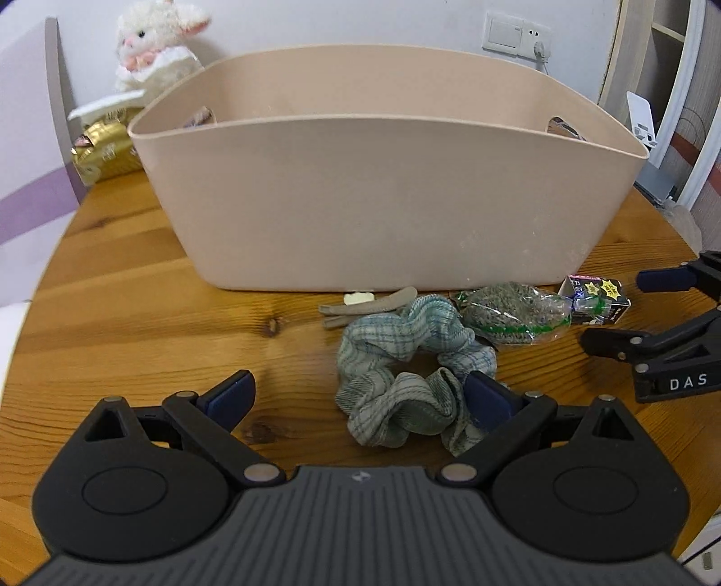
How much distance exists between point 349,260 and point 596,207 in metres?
0.14

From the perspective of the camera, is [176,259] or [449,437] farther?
[176,259]

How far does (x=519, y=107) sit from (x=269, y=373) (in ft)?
1.04

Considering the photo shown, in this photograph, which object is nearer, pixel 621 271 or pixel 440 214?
pixel 440 214

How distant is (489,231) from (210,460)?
15.5 cm

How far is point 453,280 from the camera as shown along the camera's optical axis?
0.638ft

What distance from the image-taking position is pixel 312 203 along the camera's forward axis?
0.14m

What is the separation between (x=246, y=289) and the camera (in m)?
0.20

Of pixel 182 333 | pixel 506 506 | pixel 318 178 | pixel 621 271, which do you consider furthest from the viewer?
pixel 621 271

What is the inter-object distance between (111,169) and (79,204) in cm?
22.4

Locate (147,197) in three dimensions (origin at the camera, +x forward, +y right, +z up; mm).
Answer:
(294, -226, 102)

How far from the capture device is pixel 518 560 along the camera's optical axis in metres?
0.03

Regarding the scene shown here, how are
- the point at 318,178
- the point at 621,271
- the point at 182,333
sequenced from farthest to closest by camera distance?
the point at 621,271 > the point at 182,333 > the point at 318,178

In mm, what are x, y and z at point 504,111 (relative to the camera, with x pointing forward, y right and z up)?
(280, 143, 182)

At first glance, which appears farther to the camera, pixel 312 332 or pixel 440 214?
pixel 312 332

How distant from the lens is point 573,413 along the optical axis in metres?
0.08

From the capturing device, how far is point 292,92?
27.0 cm

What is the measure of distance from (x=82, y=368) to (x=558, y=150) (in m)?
0.30

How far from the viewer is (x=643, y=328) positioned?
19.6 centimetres

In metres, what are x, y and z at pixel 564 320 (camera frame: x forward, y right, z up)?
(0.161, 0.112, -0.015)

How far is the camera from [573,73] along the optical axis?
1.817 feet

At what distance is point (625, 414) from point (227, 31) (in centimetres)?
64.5

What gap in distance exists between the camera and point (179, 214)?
151 mm
